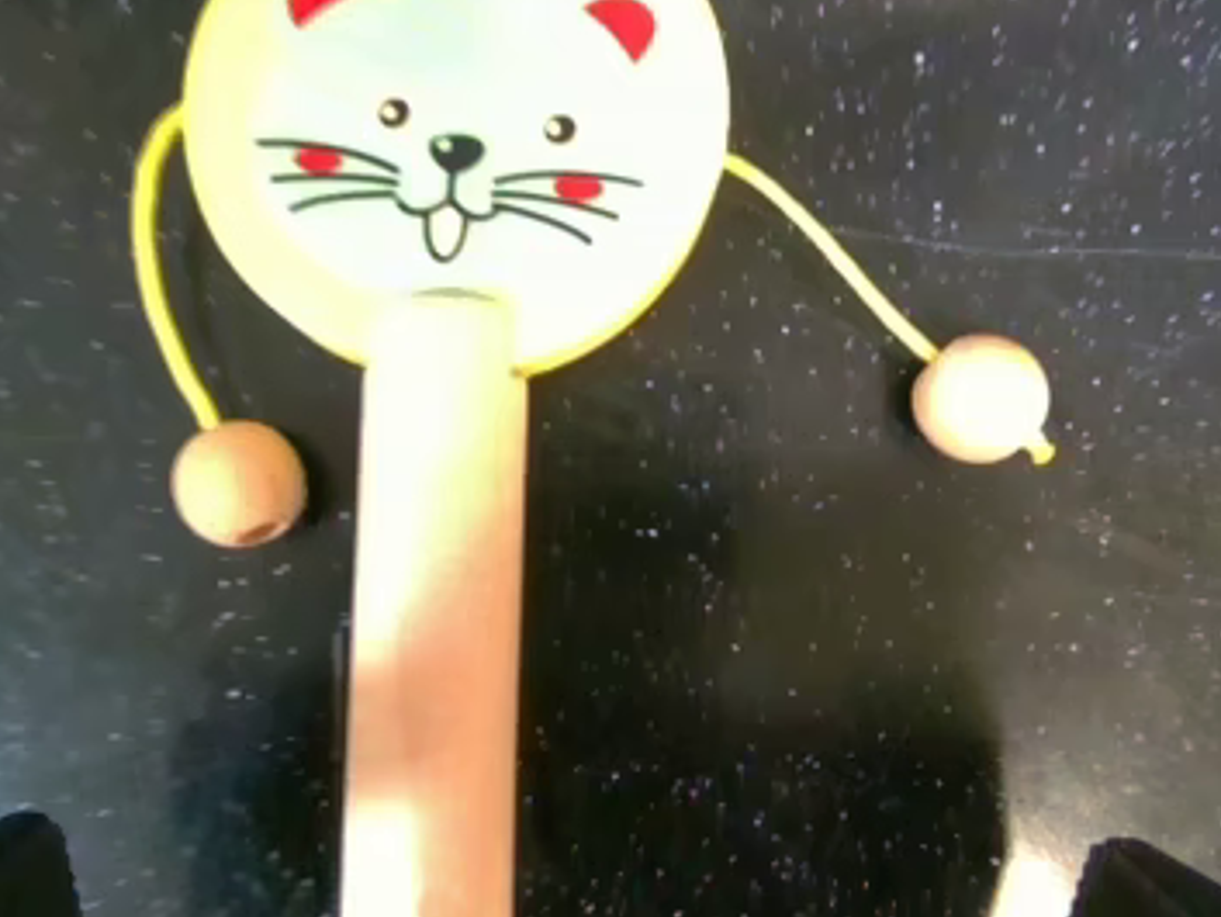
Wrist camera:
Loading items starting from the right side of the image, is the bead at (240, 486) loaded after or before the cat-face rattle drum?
After
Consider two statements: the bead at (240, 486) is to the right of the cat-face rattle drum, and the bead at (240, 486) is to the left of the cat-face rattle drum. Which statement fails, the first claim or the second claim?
The first claim
